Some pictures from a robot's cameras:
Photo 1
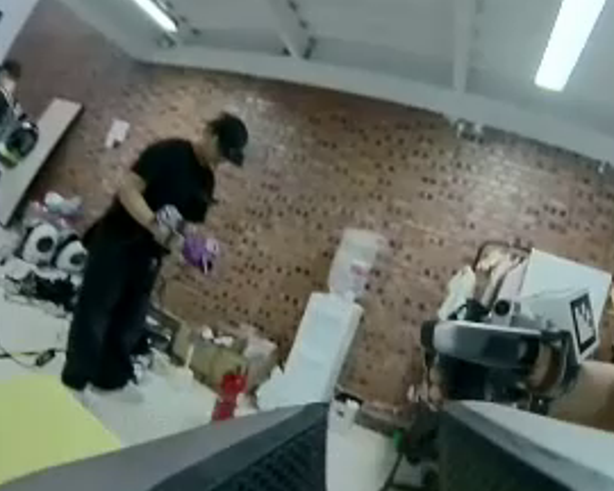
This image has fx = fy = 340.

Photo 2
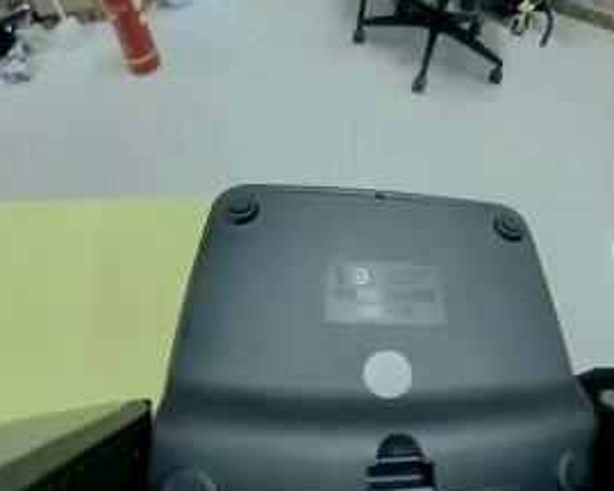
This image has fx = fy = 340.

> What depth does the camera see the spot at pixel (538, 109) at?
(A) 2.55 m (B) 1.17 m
(B)
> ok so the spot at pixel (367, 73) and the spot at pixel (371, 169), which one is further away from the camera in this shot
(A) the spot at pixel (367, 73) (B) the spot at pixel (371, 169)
(A)
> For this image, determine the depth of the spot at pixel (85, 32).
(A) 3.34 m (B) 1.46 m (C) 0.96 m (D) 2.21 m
(B)
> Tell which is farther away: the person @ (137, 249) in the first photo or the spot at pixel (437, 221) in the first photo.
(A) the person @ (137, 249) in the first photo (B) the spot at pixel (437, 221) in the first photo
(B)
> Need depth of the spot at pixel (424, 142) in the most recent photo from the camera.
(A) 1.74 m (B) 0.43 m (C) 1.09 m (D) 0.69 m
(C)
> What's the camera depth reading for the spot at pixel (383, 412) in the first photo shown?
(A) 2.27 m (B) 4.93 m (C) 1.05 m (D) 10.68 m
(A)
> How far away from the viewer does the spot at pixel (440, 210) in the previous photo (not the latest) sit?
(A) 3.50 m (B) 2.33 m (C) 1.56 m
(B)
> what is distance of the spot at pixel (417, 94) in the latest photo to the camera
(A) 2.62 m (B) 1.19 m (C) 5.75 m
(B)
